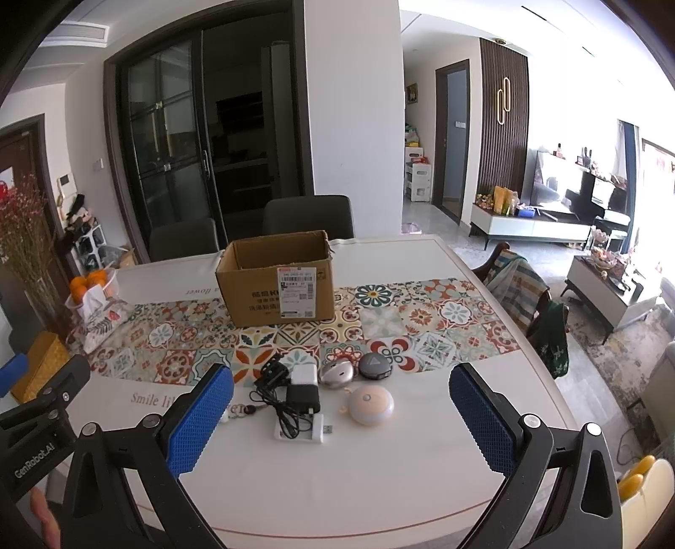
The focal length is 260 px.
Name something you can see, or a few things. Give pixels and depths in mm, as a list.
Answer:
- white charger block [302, 431]: 356 mm
- open cardboard box [279, 283]: 507 mm
- dark grey disc [374, 364]: 441 mm
- silver round gadget [336, 374]: 428 mm
- white adapter [305, 374]: 429 mm
- pink round gadget [373, 406]: 367 mm

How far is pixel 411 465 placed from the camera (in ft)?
1.015

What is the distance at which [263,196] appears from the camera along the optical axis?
2179mm

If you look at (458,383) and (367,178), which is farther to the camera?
(367,178)

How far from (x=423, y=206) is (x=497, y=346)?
3.526m

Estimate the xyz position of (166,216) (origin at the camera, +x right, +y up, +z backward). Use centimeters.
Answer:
(-141.0, 59.8, -169.9)

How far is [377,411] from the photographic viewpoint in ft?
1.190

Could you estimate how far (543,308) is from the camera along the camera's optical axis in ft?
1.678

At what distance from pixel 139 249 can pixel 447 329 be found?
229.9 cm

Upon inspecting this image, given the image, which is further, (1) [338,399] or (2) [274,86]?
(2) [274,86]

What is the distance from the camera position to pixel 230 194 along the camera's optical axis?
2.055 metres

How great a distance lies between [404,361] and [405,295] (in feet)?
0.697

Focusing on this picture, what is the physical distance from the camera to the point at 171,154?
1.417m

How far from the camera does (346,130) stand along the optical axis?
1.402m

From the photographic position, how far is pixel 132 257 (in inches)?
65.38

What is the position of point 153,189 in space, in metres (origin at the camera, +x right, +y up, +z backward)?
(-1.478, 0.794, -1.539)

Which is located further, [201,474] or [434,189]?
[434,189]

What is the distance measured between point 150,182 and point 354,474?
2218mm
